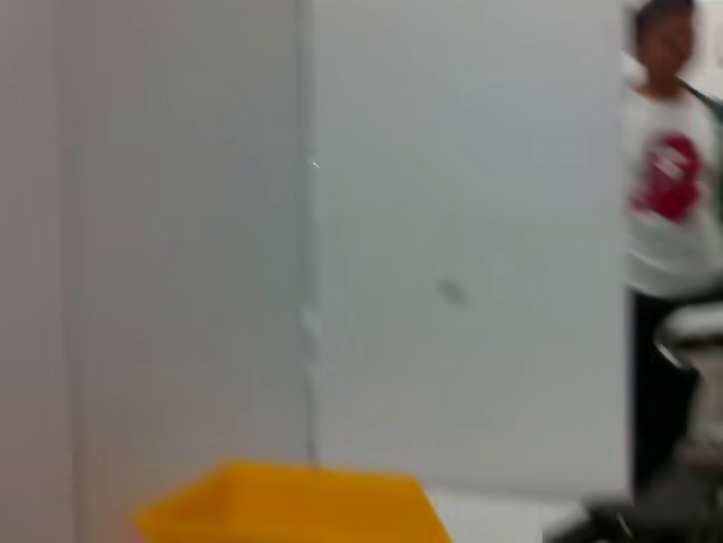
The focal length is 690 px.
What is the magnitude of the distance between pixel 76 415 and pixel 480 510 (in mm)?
444

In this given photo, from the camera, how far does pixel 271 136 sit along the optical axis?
0.79 metres

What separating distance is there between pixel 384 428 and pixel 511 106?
42.2 cm

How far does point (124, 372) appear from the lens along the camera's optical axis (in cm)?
57.8

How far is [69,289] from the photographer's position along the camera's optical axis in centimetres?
52.9

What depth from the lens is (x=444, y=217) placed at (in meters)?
0.83

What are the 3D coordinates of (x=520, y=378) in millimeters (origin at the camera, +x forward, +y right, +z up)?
(825, 199, -124)

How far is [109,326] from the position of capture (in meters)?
0.56

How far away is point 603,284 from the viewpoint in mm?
791

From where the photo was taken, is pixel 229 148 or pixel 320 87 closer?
pixel 229 148

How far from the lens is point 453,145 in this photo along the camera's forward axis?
821mm

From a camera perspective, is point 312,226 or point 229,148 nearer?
point 229,148

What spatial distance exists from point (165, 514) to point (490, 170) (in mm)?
524

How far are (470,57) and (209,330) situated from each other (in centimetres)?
43.4

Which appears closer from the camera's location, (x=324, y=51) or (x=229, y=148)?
(x=229, y=148)

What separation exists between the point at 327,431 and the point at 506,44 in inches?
20.58

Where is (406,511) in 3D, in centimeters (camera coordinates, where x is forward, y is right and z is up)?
(56.1, 4.2, -19.2)

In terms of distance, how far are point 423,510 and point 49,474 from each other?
28.6 centimetres

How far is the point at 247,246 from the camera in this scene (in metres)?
0.75

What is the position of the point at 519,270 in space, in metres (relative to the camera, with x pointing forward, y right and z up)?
(0.814, 0.195, 0.004)

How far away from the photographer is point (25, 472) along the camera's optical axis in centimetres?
49.5
